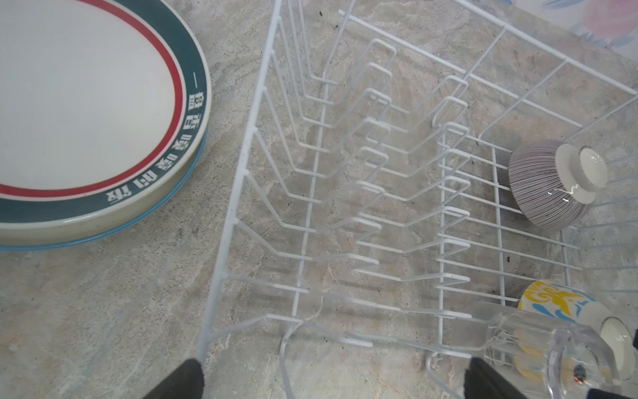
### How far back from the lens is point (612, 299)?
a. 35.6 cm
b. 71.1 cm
a.

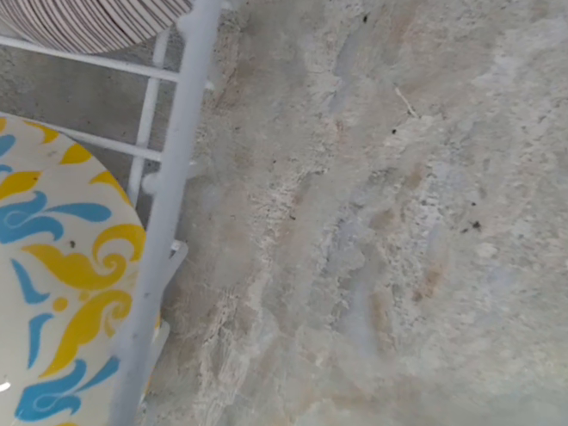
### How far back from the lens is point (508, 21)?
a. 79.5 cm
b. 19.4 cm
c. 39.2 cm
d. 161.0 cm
b.

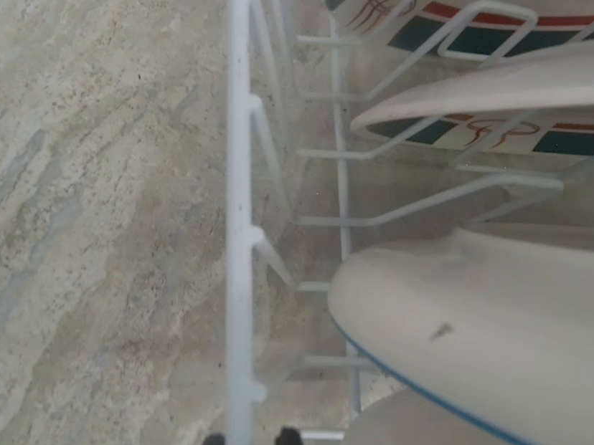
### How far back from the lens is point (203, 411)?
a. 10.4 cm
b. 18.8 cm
b.

